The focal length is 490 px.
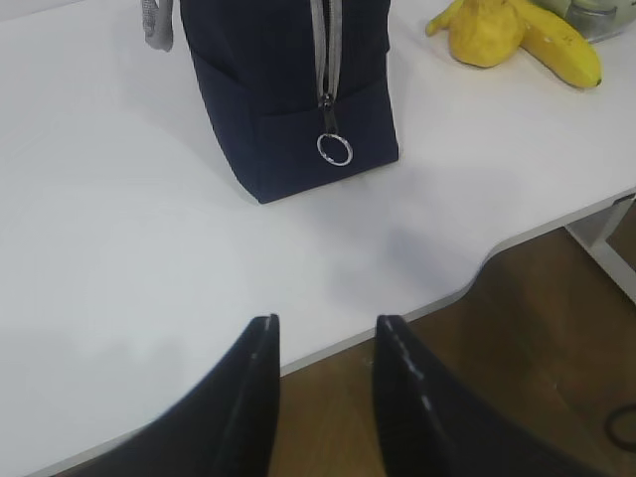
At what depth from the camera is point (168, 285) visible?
1.277 feet

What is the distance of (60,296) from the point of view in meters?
0.390

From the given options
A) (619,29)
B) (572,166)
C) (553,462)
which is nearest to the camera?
(553,462)

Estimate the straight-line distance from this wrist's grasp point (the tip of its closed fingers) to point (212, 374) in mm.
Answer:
39

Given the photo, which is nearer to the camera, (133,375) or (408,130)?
(133,375)

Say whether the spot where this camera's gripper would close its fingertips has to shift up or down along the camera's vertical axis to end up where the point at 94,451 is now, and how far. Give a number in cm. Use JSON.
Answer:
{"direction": "down", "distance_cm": 11.8}

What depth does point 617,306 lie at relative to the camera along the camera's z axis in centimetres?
107.0

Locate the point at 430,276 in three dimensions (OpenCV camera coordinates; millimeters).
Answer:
(87, 42, 378)

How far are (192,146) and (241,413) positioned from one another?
435 millimetres

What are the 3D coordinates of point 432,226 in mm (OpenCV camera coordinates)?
(95, 3, 406)

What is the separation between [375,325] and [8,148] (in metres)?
0.410

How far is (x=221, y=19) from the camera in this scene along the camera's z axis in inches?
12.34

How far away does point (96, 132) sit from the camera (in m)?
0.505

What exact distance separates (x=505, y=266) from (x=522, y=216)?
2.598 ft

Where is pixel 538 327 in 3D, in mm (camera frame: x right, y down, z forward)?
(470, 225, 1053)

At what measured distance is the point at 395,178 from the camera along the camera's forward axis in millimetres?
440

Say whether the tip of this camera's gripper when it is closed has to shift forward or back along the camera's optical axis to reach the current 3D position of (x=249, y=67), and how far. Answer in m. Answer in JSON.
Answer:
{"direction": "forward", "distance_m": 0.209}

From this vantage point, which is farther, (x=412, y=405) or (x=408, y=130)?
(x=408, y=130)

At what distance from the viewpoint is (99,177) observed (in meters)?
0.466

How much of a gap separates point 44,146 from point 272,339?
48.5 cm

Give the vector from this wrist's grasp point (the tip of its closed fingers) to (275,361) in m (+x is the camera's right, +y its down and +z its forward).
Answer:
(-0.012, -0.001, -0.011)

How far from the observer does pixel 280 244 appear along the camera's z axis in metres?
0.405

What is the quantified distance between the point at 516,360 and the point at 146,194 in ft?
2.810

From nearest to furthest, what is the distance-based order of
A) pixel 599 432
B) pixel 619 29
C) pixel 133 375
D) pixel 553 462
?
pixel 553 462 < pixel 133 375 < pixel 619 29 < pixel 599 432

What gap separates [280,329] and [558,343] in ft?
2.860

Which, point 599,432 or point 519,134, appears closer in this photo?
point 519,134

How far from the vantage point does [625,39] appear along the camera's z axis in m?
0.533
